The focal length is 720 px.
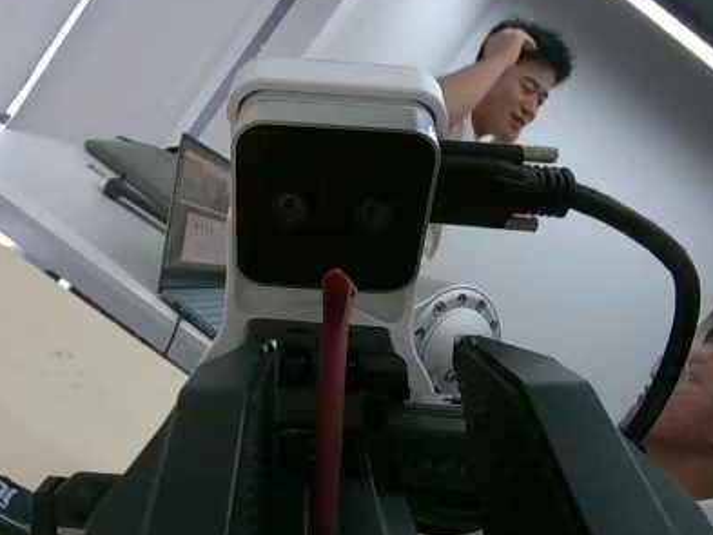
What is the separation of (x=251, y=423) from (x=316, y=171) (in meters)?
0.083

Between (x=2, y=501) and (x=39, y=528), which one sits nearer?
(x=39, y=528)

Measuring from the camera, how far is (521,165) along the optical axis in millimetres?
161

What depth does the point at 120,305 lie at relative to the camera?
3.214ft

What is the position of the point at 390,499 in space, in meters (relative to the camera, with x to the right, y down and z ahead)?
(0.005, 0.041, 0.125)

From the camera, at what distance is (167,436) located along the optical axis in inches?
2.74

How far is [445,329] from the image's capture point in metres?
0.266

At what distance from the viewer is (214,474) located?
2.53 inches

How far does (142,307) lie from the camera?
97.9cm

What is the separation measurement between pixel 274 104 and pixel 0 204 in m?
0.963

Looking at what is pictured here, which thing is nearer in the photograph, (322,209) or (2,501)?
(322,209)

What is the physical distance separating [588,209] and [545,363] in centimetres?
9.1

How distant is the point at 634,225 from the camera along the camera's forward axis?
0.172m

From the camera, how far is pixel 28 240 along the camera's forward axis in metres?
0.972

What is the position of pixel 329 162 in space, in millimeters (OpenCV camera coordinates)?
(-7, -21, 145)

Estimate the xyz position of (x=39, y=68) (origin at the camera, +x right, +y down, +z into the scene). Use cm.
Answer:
(-69.1, -43.1, 148.8)

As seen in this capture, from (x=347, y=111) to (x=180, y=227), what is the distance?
96.2 cm

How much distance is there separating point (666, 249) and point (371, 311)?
73 millimetres

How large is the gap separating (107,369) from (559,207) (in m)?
0.492

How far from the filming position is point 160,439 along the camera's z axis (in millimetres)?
71
